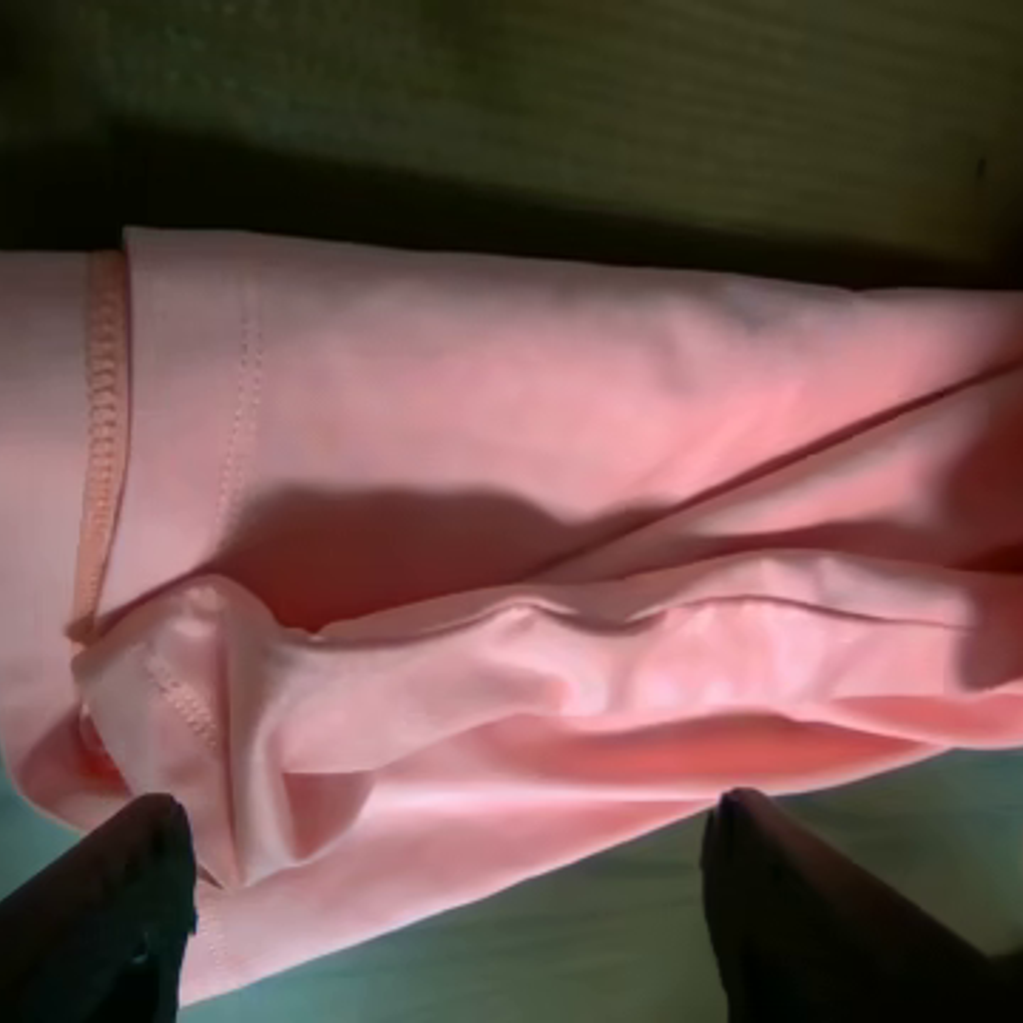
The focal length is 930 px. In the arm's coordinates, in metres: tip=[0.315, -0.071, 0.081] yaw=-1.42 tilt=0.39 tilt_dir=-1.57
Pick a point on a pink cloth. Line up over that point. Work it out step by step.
Pink cloth: at (521, 549)
Spot straight below the gripper: (283, 514)
Gap right in the picture ≈ 0.047 m
Gap up in the picture ≈ -0.019 m
Picture right, in the arm's axes = (cos(yaw), sin(yaw)) = (cos(-1.42), sin(-1.42)) = (0.150, -0.989)
Picture up, in the arm's axes = (-sin(yaw), cos(yaw)) = (0.989, 0.150)
Move = gap right * picture right + gap up * picture up = 0.047 * (0.150, -0.989) + (-0.019) * (0.989, 0.150) = (-0.012, -0.049) m
New position = tip + move = (0.315, -0.071) + (-0.012, -0.049) = (0.303, -0.120) m
Distance to move = sqrt((-0.012)^2 + (-0.049)^2) = 0.050 m
Already lined up (within 0.02 m)? 0.050 >= 0.02, so no
